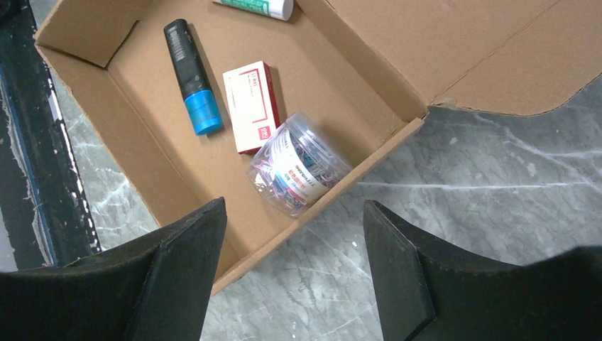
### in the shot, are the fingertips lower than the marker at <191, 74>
yep

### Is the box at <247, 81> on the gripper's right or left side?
left

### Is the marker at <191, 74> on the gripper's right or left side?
left

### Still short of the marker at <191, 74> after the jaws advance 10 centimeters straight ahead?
yep

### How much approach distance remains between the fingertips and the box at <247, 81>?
13.3 centimeters

